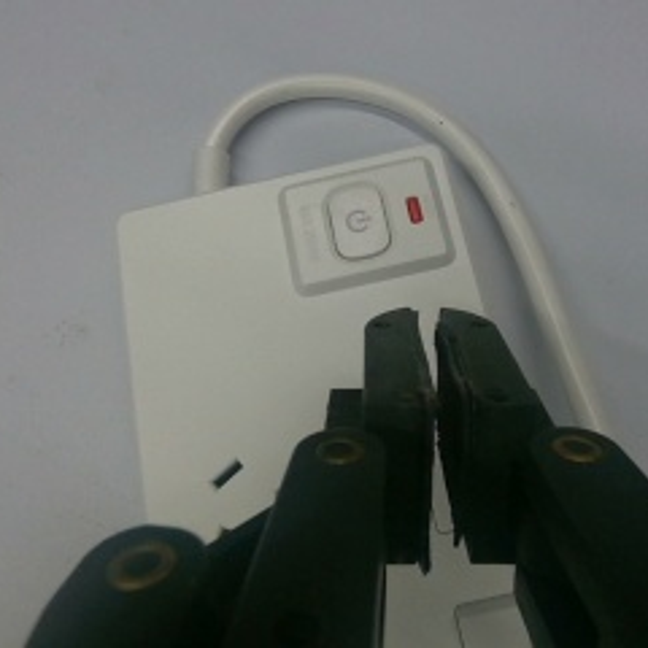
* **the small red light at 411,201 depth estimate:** 14 centimetres
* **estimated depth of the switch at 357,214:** 14 centimetres
